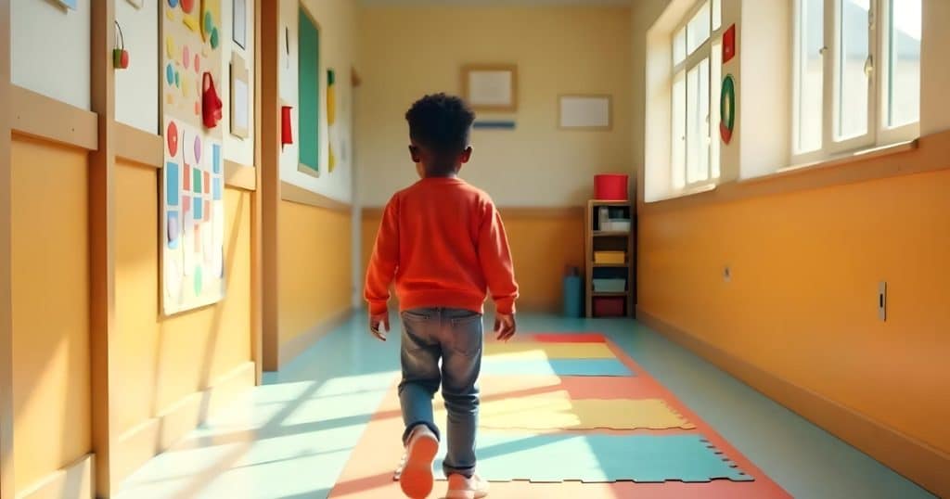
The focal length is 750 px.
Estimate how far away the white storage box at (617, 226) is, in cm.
591.8
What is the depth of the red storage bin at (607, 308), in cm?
607.0
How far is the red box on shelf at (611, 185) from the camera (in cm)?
601.6
